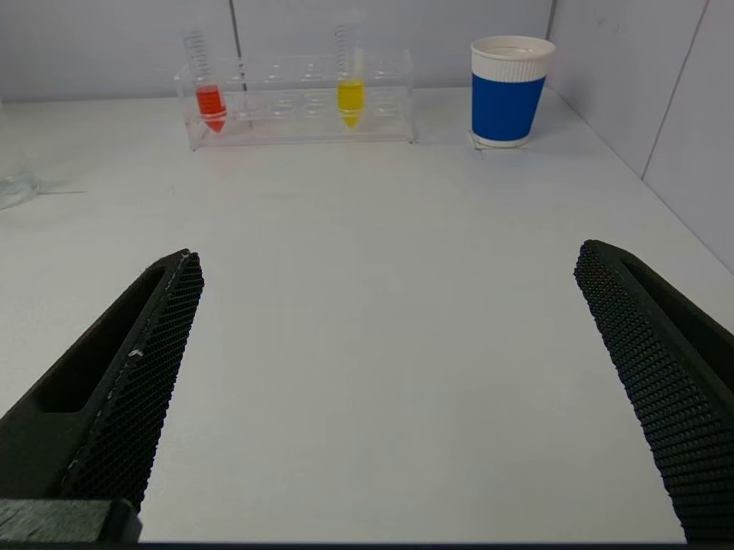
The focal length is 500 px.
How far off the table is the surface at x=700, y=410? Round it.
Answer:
It's 0.15 metres up.
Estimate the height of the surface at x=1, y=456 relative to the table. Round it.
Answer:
Its height is 0.15 metres.
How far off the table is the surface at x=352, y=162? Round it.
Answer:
It's 0.00 metres up.
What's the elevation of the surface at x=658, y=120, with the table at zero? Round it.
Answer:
It's 0.05 metres up.
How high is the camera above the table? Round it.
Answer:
The camera is at 0.21 metres.
